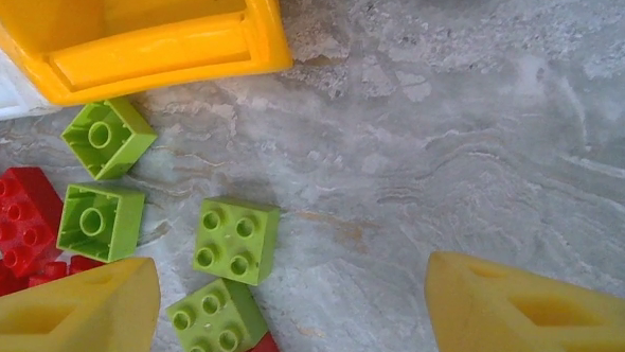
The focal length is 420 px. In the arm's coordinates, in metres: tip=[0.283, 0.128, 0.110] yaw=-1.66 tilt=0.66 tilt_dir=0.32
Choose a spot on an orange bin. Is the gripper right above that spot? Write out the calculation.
Orange bin: pixel (159, 54)
Spot straight below the gripper: (354, 228)
Gap right in the picture ≈ -0.074 m
Gap up in the picture ≈ 0.077 m
Picture right, in the arm's axes = (cos(yaw), sin(yaw)) = (cos(-1.66), sin(-1.66)) = (-0.089, -0.996)
Picture up, in the arm's axes = (-sin(yaw), cos(yaw)) = (0.996, -0.089)
Move = gap right × picture right + gap up × picture up = -0.074 × (-0.089, -0.996) + 0.077 × (0.996, -0.089) = (0.083, 0.067) m
Goal = tip + move = (0.283, 0.128) + (0.083, 0.067) = (0.366, 0.195) m
Length of the move = √(0.083² + 0.067²) = 0.107 m
Lined up (within 0.02 m)? 0.107 ≥ 0.02, so no
